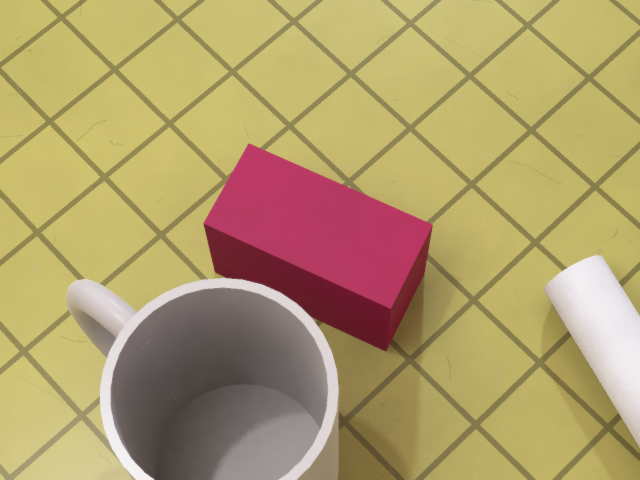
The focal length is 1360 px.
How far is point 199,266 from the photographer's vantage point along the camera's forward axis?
1.705 feet

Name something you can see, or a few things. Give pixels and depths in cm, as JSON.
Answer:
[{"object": "mug", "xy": [213, 382], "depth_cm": 48.9}]

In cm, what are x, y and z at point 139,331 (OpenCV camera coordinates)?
(-5.4, 2.7, 40.2)

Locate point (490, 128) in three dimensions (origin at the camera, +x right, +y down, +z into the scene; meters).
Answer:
(0.068, -0.044, 0.540)

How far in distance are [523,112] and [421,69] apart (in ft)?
0.15

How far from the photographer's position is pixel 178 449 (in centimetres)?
48.9

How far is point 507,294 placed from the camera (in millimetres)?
514

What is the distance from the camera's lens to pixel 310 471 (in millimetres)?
387

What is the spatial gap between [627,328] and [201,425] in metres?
0.16

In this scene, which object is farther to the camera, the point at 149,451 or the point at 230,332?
the point at 149,451

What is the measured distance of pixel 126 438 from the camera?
1.359ft

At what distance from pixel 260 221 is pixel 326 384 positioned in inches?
3.42

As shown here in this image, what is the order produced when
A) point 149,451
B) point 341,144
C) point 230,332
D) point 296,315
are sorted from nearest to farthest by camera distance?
point 296,315 → point 230,332 → point 149,451 → point 341,144

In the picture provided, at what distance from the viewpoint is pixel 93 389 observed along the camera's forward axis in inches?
19.76

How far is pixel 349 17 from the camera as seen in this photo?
1.838 feet

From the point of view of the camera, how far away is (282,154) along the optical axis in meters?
0.54

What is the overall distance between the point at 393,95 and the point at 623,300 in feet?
0.42

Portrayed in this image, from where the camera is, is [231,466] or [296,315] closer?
[296,315]
